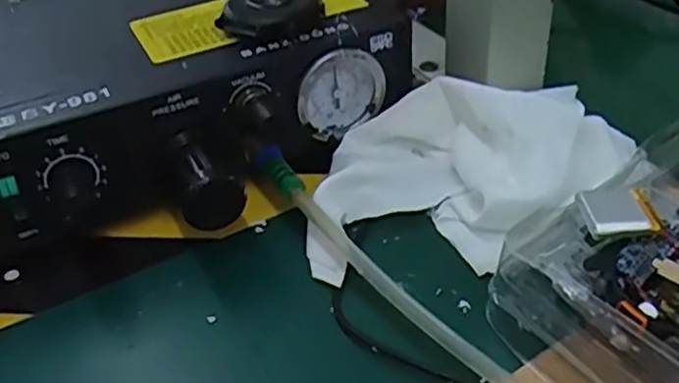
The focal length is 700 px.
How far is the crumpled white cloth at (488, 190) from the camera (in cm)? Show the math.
Endpoints: (326, 283), (574, 84)
True size ≈ 13.6 cm
Apparent size = sqrt((574 - 326)^2 + (283 - 84)^2) = 318 px
Depth = focal length * true size / apparent size = 700 * 13.6 / 318 = 29.9 cm
